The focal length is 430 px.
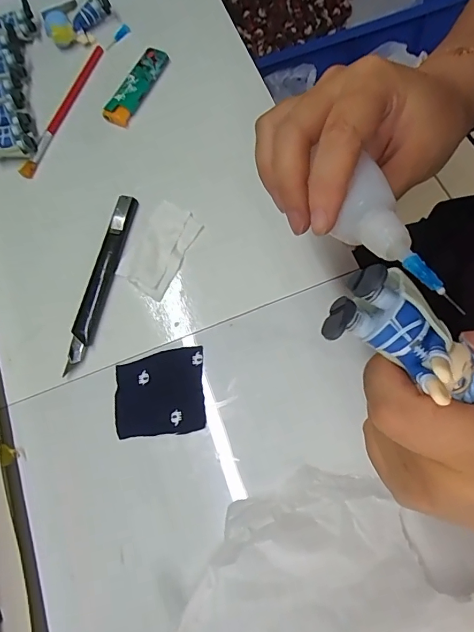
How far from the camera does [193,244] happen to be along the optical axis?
32.8cm

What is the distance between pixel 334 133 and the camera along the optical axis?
0.173 metres

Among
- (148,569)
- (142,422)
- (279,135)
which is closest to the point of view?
(279,135)

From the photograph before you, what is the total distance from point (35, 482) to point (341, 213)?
0.261 meters

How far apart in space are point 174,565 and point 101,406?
0.112 meters

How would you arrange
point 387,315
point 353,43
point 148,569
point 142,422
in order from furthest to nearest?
1. point 353,43
2. point 142,422
3. point 148,569
4. point 387,315

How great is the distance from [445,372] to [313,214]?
0.273 ft

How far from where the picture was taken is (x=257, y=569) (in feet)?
0.752

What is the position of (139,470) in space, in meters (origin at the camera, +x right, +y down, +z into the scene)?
(-0.064, 0.102, 0.281)

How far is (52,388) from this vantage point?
1.003ft

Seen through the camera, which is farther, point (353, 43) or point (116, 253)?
point (353, 43)

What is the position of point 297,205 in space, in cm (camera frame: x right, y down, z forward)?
(2.7, -4.9, 18.8)

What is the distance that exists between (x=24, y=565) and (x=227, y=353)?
183mm

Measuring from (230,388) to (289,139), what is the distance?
16.7cm

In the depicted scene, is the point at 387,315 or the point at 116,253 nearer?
the point at 387,315

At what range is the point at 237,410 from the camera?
28.6 cm

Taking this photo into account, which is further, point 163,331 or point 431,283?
point 163,331

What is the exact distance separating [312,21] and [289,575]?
3.346 ft

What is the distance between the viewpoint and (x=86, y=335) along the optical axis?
1.006 feet

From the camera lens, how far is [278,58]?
0.742m

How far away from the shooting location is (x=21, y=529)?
276 mm

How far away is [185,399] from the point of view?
0.955 feet

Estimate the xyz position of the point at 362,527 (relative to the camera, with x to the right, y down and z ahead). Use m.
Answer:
(0.071, 0.119, 0.240)
